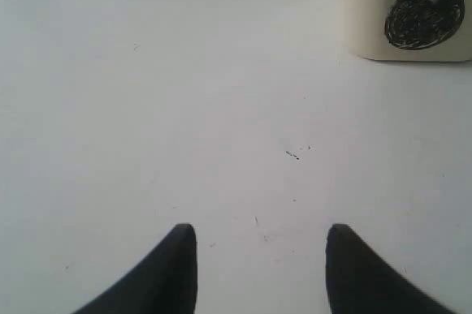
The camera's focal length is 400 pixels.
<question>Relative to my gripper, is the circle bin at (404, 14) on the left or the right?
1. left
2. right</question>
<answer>2.</answer>
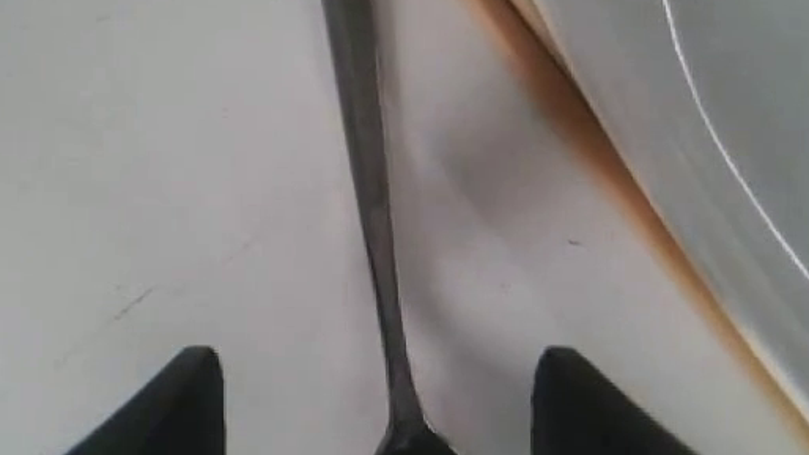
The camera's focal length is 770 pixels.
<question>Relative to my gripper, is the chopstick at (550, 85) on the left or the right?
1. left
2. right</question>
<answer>2.</answer>
